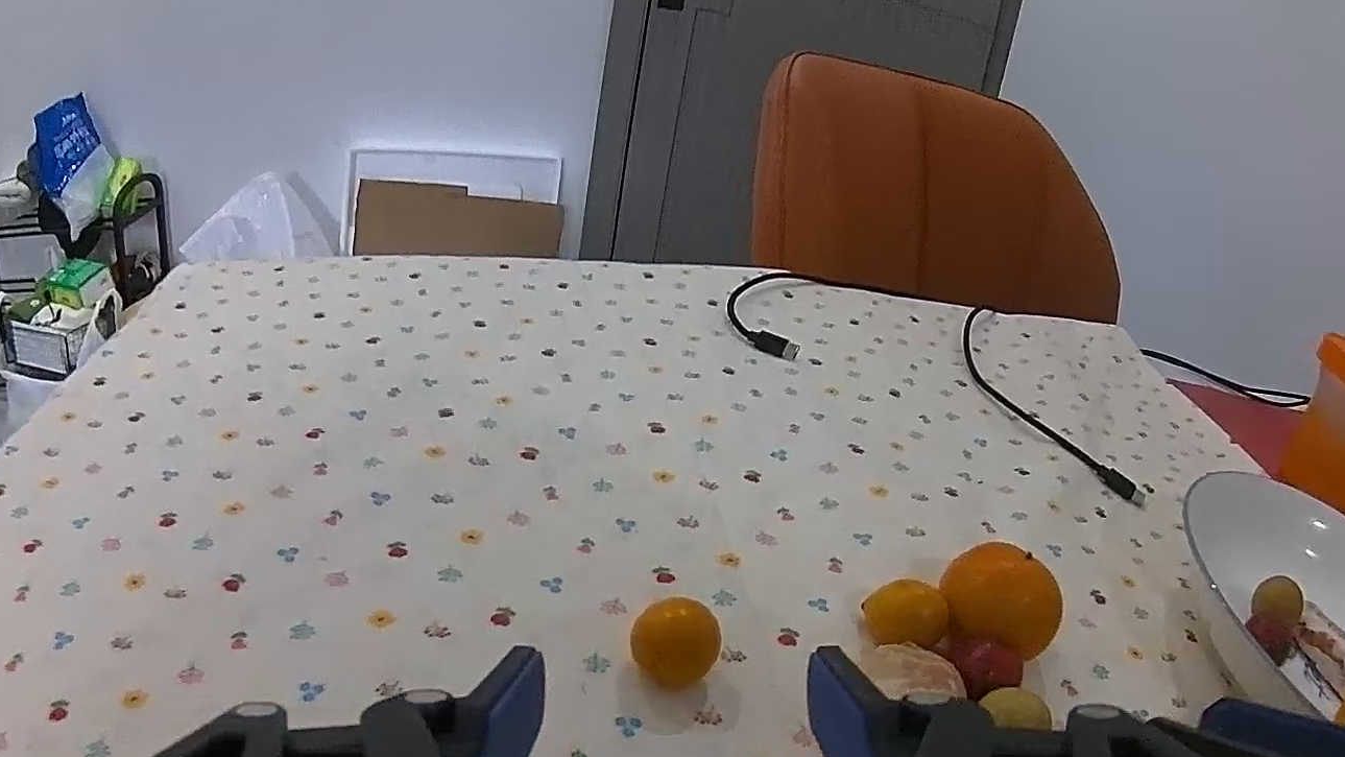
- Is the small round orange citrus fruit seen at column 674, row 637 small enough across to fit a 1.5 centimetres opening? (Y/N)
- N.
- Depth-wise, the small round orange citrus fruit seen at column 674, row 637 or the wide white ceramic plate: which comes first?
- The small round orange citrus fruit.
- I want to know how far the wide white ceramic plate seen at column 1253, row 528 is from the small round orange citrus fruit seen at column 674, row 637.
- 30.1 centimetres.
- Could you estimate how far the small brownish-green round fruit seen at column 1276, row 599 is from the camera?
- 26.0 centimetres.
